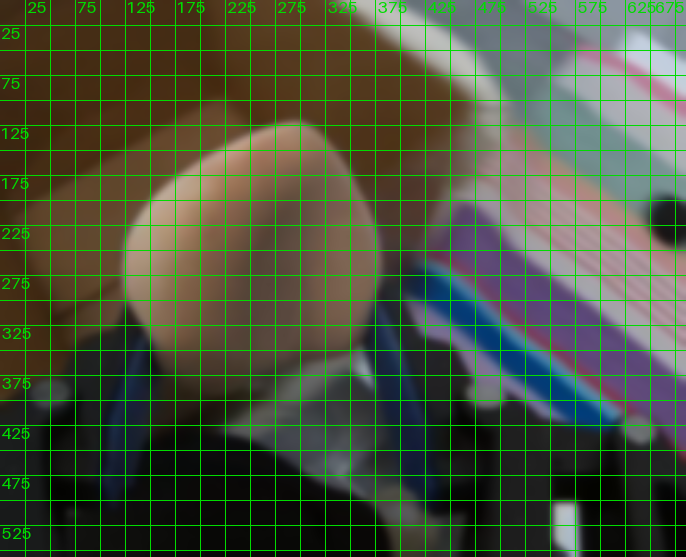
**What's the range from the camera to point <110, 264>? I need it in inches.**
17.4 in or so.

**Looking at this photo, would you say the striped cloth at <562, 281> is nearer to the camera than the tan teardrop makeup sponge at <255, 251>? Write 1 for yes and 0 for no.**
0

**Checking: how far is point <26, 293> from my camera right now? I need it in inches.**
14.6 in.

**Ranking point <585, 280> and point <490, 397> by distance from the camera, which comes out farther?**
Point <585, 280>.

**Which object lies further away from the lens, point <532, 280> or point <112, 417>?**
Point <532, 280> is further.

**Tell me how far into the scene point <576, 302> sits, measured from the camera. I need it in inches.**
About 16.1 in.

